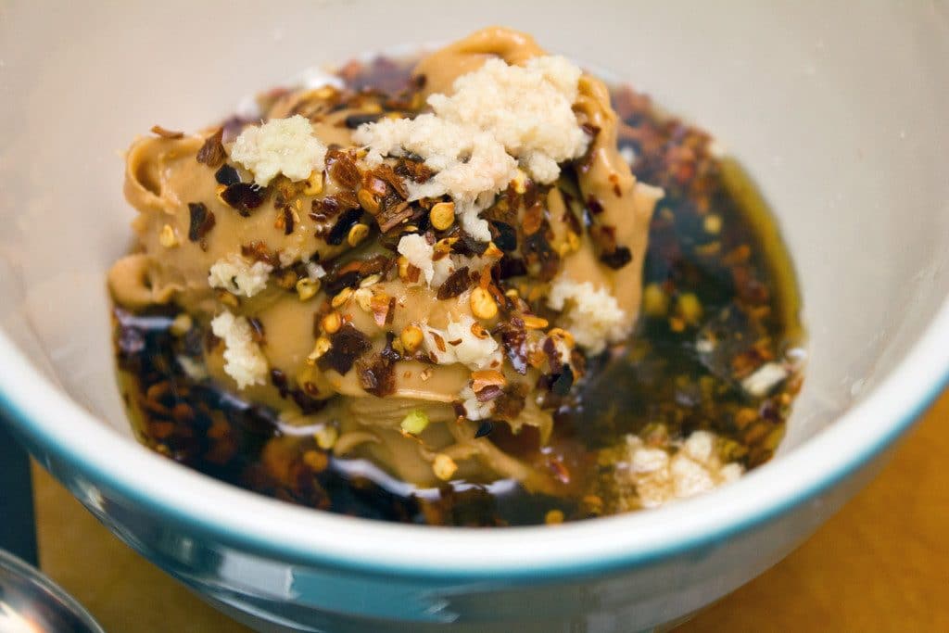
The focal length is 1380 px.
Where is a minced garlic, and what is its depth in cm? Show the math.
Position in the image: (487, 133)
Endpoints: (368, 162), (575, 97)
Span in pixels = √((575 − 368)² + (162 − 97)²) = 217 px
True span ≈ 2.6 cm
Distance from the camera = focal length × true span / span in pixels = 1380 × 2.6 / 217 = 16.5 cm
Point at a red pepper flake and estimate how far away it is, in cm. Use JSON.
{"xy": [380, 370], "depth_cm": 15.8}
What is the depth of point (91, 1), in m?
0.18
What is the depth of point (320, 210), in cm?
15.9
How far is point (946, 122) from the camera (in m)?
0.16
